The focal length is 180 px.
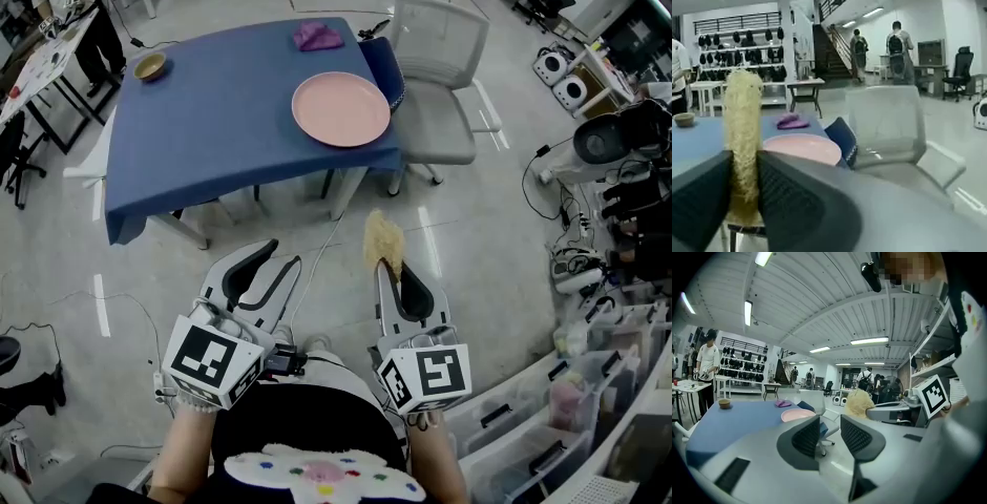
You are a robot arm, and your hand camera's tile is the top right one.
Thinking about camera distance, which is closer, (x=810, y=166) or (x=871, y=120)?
(x=810, y=166)

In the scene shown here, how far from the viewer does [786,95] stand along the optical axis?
361.5cm

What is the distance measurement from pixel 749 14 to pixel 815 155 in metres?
4.018

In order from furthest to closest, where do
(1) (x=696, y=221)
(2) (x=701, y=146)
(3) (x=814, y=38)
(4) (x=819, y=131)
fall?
1. (3) (x=814, y=38)
2. (4) (x=819, y=131)
3. (2) (x=701, y=146)
4. (1) (x=696, y=221)

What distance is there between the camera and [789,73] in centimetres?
348.4

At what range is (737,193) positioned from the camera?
109mm

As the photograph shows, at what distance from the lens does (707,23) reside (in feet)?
9.928

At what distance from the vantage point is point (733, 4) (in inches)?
115.93

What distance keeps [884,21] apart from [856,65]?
132.7 cm

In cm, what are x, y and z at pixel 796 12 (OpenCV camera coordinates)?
(-67.5, -290.1, 418.5)

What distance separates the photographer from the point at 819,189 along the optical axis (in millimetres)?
80

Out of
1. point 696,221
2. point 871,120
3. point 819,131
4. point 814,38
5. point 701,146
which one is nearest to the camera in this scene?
point 696,221

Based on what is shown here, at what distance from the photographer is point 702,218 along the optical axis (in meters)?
0.080

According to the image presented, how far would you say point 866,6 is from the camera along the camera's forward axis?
4324mm

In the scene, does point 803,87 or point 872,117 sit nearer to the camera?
point 872,117

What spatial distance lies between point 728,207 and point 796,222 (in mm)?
52

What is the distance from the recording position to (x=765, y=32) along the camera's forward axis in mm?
3088

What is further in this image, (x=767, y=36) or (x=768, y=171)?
(x=767, y=36)

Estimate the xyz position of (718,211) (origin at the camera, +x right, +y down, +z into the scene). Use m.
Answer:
(-0.058, 0.055, 0.097)

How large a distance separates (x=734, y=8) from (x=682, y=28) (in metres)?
1.421

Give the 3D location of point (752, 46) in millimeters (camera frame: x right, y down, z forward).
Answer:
(-1420, -1512, 3114)

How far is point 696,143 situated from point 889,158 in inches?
38.05

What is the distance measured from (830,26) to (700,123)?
4.609m
